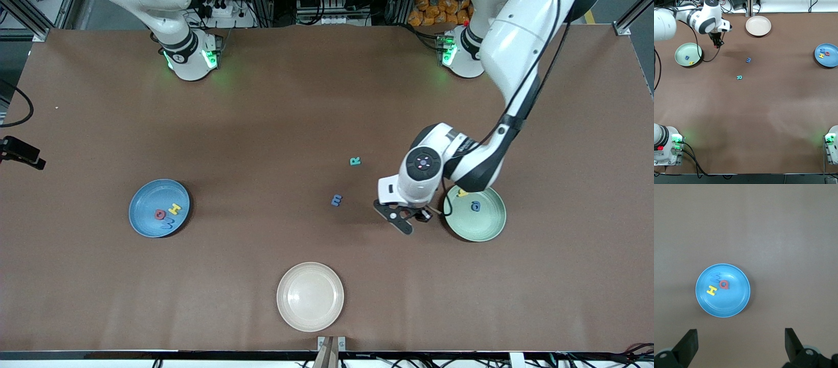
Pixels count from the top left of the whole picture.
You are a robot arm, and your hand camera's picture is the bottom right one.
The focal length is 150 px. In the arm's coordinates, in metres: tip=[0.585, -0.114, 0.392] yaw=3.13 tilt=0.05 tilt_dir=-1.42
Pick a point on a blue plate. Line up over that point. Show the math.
Blue plate: pixel (732, 300)
Spot straight below the gripper: (748, 285)
Error right in the picture ~ -0.062 m
Error up in the picture ~ -0.058 m
Picture right, in the arm's axes = (cos(yaw), sin(yaw)) = (cos(3.13), sin(3.13)) = (-1.000, 0.012)
Picture up, in the arm's axes = (-sin(yaw), cos(yaw)) = (-0.012, -1.000)
Move = error right * picture right + error up * picture up = -0.062 * (-1.000, 0.012) + (-0.058) * (-0.012, -1.000) = (0.063, 0.057) m
Goal = tip + move = (0.585, -0.114) + (0.063, 0.057) = (0.648, -0.057) m
Distance to move = sqrt(0.063**2 + 0.057**2) = 0.085 m
Lined up before moving (within 0.02 m)? 0.085 >= 0.02, so no
